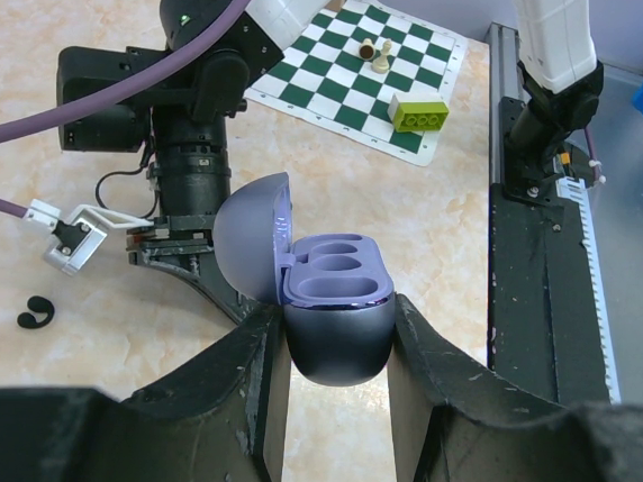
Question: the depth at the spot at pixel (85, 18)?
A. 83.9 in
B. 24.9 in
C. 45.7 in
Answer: B

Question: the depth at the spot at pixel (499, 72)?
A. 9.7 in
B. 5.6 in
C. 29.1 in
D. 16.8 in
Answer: C

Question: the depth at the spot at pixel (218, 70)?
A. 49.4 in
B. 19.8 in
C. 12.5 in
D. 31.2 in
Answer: C

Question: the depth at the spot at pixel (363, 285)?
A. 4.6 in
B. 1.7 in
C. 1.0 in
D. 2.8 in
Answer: A

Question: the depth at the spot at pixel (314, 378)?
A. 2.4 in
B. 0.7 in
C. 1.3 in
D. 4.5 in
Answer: D

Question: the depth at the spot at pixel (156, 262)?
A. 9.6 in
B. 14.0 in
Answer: B

